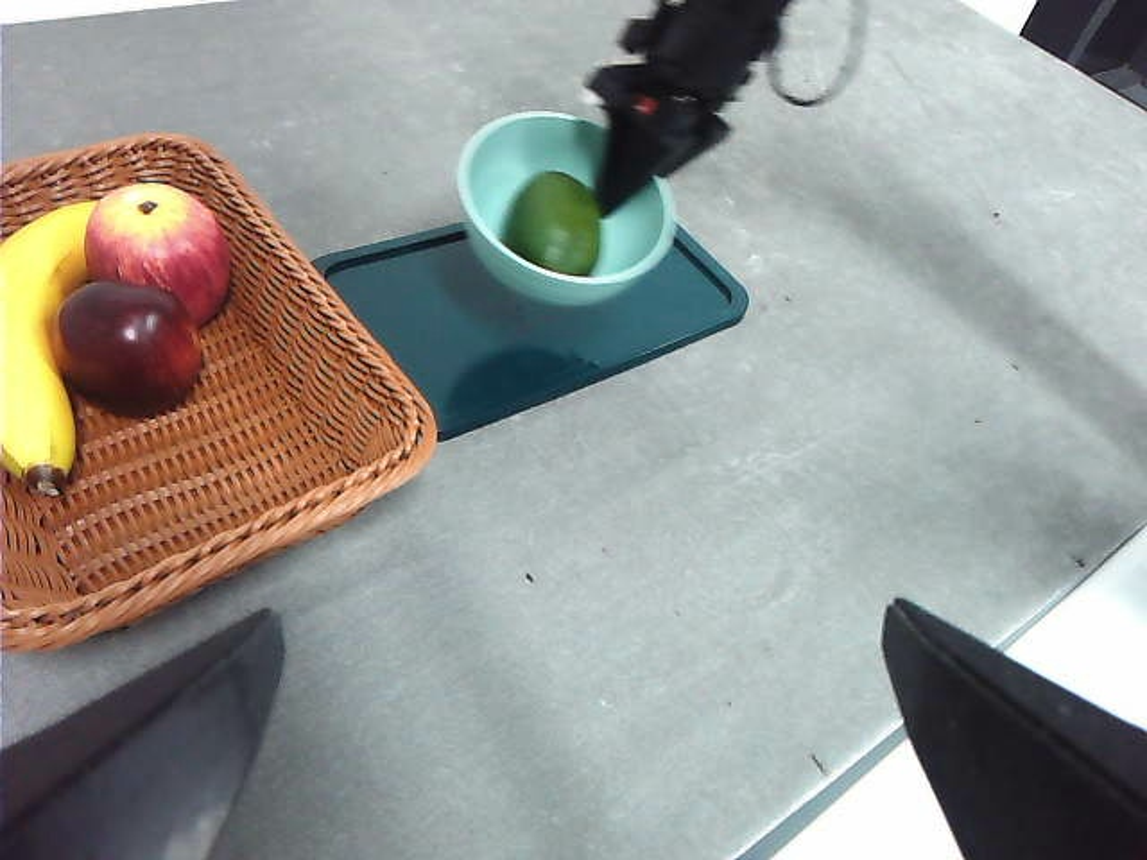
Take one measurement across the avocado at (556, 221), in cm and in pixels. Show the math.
Physical size ≈ 5.7 cm
Endpoints: (513, 204), (601, 239)
Size in pixels = √((601 - 513)² + (239 - 204)²) = 95 px
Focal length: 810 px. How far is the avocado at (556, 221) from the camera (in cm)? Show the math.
Depth = focal length · physical size / size in pixels = 810 · 5.7 / 95 = 48.6 cm
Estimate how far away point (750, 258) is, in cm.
61.1
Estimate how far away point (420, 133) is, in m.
0.643
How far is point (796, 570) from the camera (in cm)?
43.8
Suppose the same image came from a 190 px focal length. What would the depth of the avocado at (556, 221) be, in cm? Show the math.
Depth = focal length · physical size / size in pixels = 190 · 5.7 / 95 = 11.4 cm
